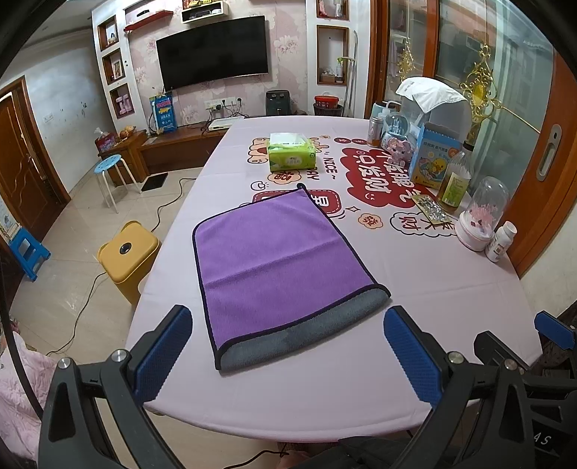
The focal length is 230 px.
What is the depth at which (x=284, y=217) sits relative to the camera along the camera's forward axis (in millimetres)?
504

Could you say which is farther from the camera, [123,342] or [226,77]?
[226,77]

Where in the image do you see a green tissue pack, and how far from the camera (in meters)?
(291,154), 0.613 meters

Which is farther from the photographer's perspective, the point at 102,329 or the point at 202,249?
the point at 102,329

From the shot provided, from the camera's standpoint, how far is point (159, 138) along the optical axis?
2.033m

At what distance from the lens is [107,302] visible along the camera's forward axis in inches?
44.44

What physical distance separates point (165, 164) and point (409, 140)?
2.314 meters

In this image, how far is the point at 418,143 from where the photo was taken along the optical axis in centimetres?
54.2

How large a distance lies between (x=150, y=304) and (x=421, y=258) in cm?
54.9

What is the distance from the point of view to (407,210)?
52.8 centimetres

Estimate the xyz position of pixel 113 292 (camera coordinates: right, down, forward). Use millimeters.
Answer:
(-1190, 384, 1182)

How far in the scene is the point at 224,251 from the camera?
442mm

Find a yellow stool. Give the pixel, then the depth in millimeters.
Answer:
(129, 255), 836 millimeters

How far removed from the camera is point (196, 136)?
193.5cm

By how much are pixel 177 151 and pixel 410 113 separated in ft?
6.941

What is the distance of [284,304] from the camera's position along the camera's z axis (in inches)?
14.28

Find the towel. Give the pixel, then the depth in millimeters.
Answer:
(276,259), 428 millimeters

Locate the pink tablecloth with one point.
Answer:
[361,363]

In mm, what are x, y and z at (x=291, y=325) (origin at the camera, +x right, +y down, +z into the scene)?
(4, 138, 331)

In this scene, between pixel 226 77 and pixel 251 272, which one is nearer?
pixel 251 272

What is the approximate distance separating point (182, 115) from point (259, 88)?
2.973ft
